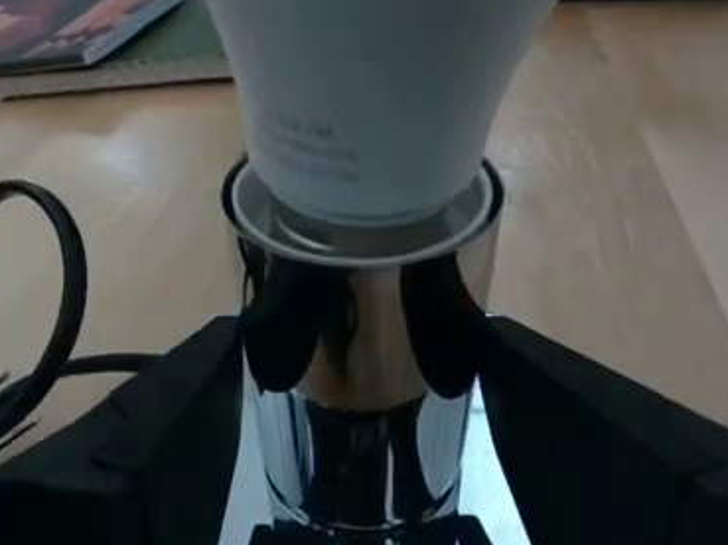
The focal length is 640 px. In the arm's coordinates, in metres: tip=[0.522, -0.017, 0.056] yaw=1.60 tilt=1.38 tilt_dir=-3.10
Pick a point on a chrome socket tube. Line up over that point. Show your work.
Chrome socket tube: at (277, 386)
Spot straight below the gripper: (361, 522)
Gap right in the image ~ -0.013 m
Gap up in the image ~ -0.012 m, after correcting for the viewing angle (in raw pixels, the point is above the landing spot)
Image right, in the arm's axes = (cos(yaw), sin(yaw)) = (cos(1.60), sin(1.60)) = (-0.029, 1.000)
Image up, in the arm's axes = (-sin(yaw), cos(yaw)) = (-1.000, -0.029)
Move = gap right * image right + gap up * image up = -0.013 * (-0.029, 1.000) + (-0.012) * (-1.000, -0.029) = (0.012, -0.013) m
New position = tip + move = (0.522, -0.017) + (0.012, -0.013) = (0.534, -0.030) m
Length of the move = sqrt(0.012**2 + (-0.013)**2) = 0.018 m
Lined up already (within 0.02 m)? 0.018 < 0.02, so yes
